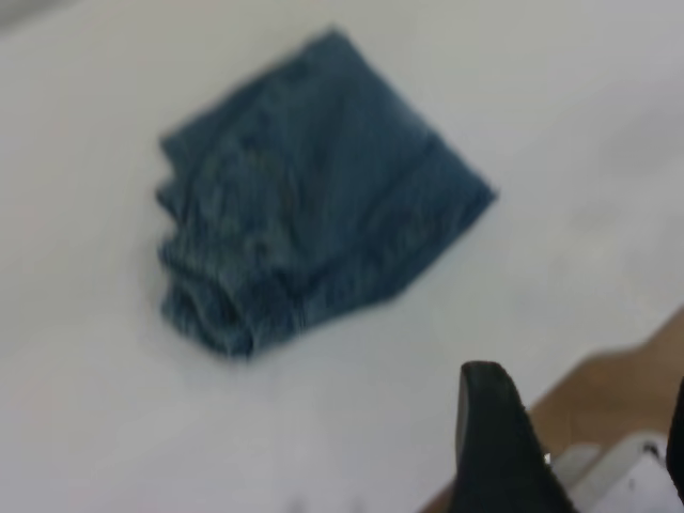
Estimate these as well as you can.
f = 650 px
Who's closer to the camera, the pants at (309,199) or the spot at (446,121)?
the pants at (309,199)
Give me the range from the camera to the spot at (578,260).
0.619 meters
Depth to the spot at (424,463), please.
0.534 meters
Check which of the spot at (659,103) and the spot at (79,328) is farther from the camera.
the spot at (659,103)
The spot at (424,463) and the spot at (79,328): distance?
0.299 meters
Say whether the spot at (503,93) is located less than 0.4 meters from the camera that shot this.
no
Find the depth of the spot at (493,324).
0.585 meters
